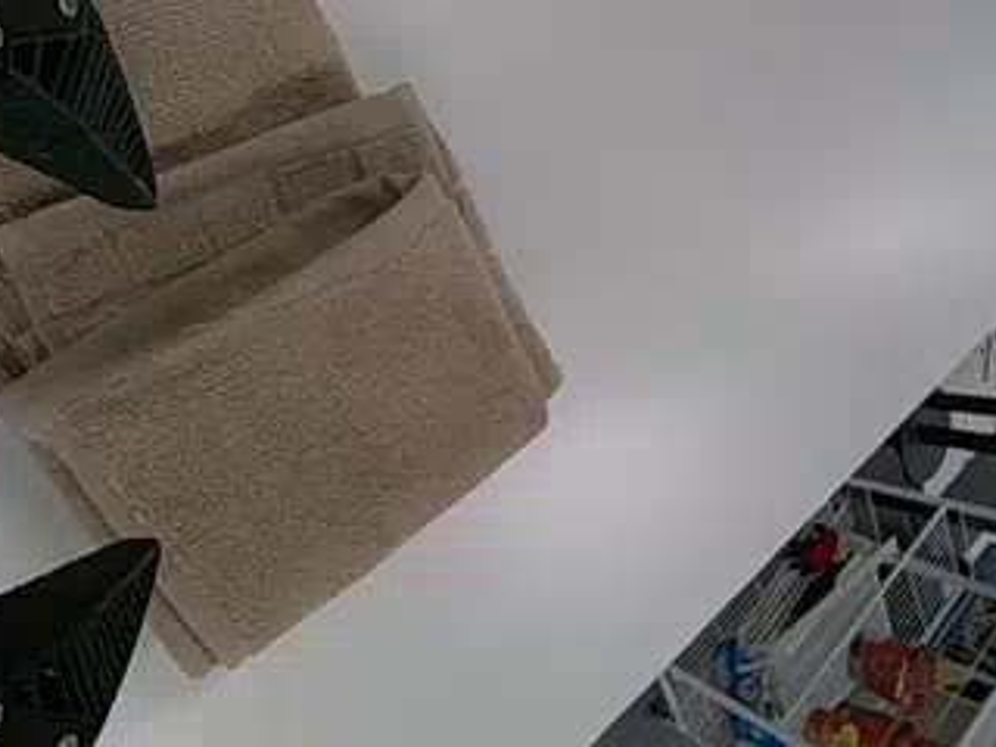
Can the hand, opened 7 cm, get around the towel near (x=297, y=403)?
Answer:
no
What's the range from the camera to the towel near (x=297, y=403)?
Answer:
roughly 24.4 cm
